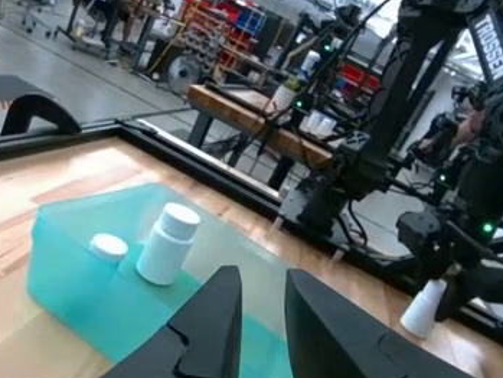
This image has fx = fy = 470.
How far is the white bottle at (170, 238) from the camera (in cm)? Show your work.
True size: about 7.9 cm
Opposite edges: (151, 282), (184, 207)
Size in pixels = sqrt((184 - 151)^2 + (282 - 207)^2) = 82 px
Depth = focal length * true size / size in pixels = 470 * 7.9 / 82 = 45.3 cm
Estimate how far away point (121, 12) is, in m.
4.527
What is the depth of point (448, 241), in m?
0.536
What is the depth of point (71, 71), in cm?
402.6
